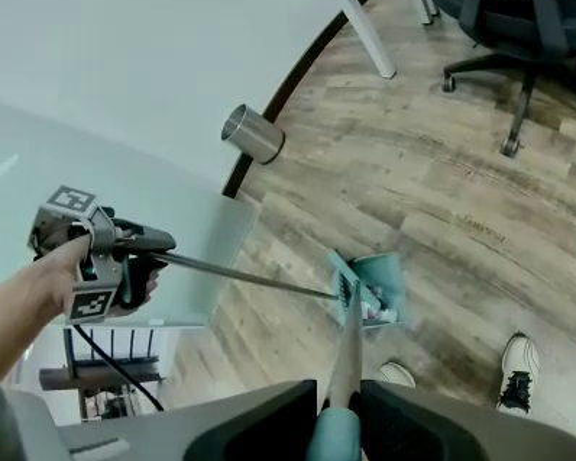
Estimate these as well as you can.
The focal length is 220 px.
**Question:** What is the distance between the camera and the spot at (478, 237), in inches? Leave out the unit.
**Answer:** 19.0

**Question:** Estimate how far from the lens the spot at (501, 152) is. [inches] Leave out the unit.
**Answer:** 19.1

**Question:** How far is the spot at (433, 212) from me, looking through this camera, in inches? Leave out the unit.
**Answer:** 23.8

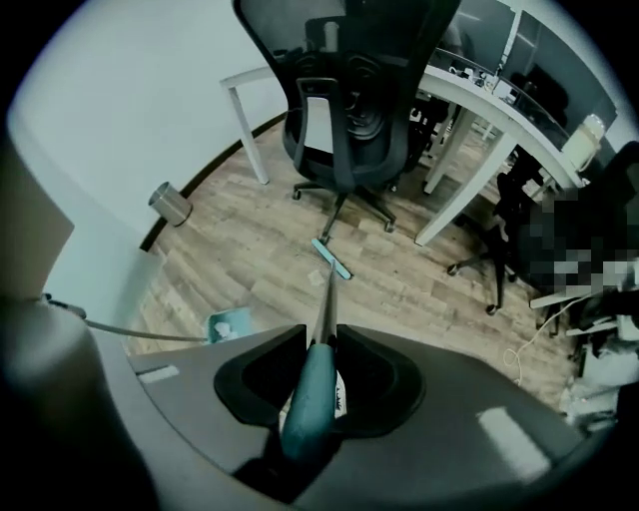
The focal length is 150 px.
**Question:** What is the distance between the camera and the spot at (407, 141), in inches? Leave out the unit.
**Answer:** 13.1

**Question:** Estimate how far from the lens the spot at (421, 292) is. [inches] Leave out the unit.
**Answer:** 26.3

**Question:** How far is the spot at (304, 118) from me, looking through this camera, in inches? Leave out the unit.
**Answer:** 13.8

